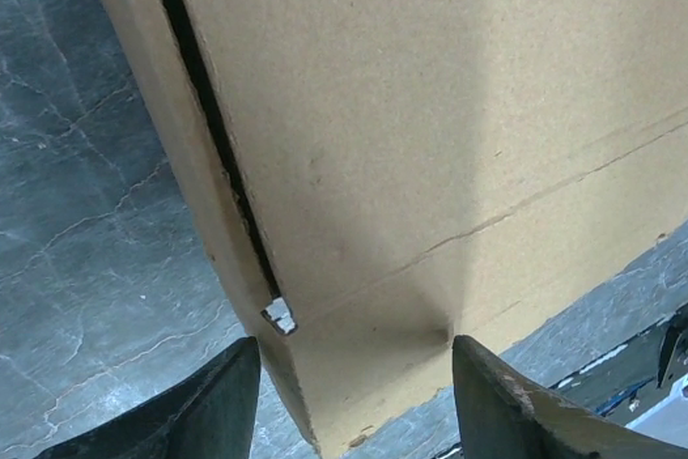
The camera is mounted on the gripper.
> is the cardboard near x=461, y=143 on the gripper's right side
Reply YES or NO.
YES
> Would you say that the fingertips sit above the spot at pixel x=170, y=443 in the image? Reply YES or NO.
YES
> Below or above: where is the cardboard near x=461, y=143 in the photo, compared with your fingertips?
above
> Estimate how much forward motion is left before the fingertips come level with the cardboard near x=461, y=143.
around 1.6 cm
